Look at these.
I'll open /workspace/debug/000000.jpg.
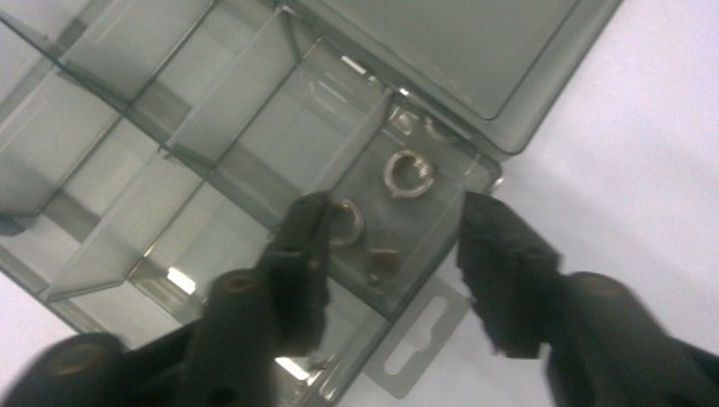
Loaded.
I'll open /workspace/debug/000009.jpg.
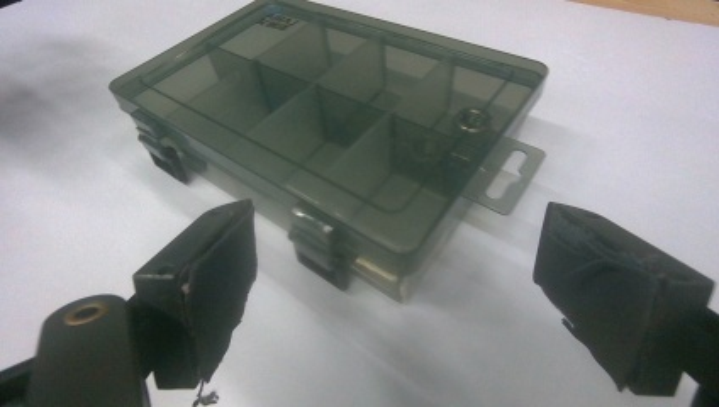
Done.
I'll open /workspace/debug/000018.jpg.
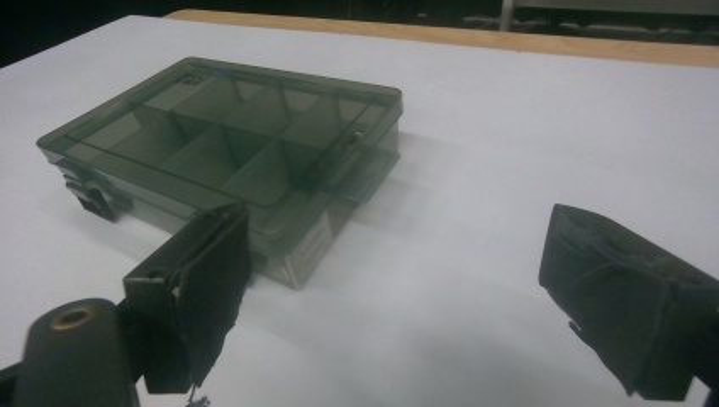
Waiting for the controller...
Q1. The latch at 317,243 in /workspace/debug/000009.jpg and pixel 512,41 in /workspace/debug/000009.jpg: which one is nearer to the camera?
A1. the latch at 317,243 in /workspace/debug/000009.jpg

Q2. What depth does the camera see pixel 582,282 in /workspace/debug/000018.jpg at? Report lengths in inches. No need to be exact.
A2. 3 in

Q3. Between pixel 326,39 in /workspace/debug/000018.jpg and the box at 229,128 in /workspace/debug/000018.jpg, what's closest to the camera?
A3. the box at 229,128 in /workspace/debug/000018.jpg

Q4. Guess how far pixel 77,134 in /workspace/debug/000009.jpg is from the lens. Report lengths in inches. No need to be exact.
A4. 10 in

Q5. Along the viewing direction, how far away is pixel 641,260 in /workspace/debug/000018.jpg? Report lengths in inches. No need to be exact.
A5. 3 in

